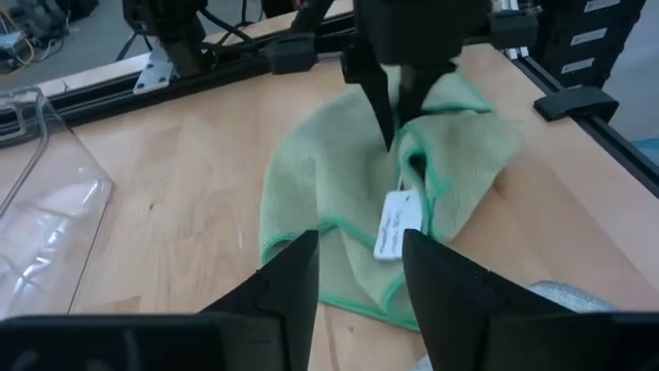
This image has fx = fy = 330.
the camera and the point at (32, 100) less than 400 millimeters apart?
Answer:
Yes
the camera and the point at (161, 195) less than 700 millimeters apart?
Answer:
Yes
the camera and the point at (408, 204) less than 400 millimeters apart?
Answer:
Yes
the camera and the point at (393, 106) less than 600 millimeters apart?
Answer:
Yes
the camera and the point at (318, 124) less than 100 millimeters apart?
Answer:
No
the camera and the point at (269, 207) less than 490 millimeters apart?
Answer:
Yes
